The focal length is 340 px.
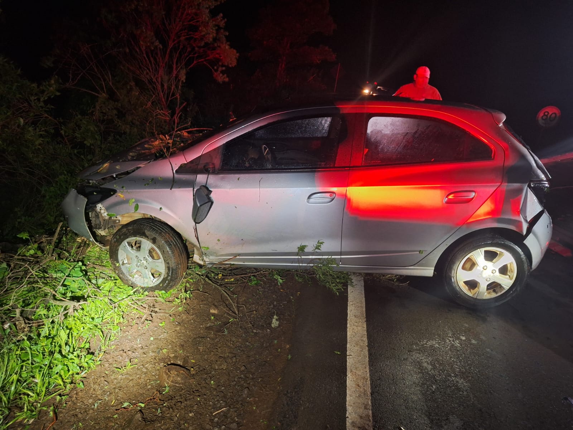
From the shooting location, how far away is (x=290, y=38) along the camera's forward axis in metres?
15.2

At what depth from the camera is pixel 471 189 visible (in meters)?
2.72

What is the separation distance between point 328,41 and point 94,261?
78.2 ft

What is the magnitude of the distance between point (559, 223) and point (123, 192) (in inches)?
233

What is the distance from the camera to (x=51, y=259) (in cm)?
302

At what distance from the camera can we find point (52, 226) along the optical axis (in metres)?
4.06

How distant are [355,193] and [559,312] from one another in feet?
7.17

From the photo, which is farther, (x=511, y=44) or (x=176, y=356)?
(x=511, y=44)

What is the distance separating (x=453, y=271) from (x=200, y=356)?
7.38 feet

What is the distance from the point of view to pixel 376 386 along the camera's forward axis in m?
2.28

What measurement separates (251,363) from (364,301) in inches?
49.1

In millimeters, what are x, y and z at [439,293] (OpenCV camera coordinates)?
(1505, 775, 3332)

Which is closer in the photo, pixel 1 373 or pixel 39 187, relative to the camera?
pixel 1 373

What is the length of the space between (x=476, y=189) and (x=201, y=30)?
20.2 feet

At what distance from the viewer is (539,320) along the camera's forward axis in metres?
2.94

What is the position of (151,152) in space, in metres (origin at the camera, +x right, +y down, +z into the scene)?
(-1.31, -0.60, 3.28)

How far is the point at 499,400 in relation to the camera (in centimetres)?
217

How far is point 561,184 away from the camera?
559 centimetres

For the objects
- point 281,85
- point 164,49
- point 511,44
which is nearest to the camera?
point 164,49

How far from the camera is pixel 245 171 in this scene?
286 cm

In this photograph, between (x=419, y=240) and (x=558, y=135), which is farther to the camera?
(x=558, y=135)

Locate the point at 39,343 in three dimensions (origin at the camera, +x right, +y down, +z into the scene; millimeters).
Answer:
(-1728, 900, 2363)

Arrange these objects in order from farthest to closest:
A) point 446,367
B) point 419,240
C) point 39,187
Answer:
point 39,187
point 419,240
point 446,367
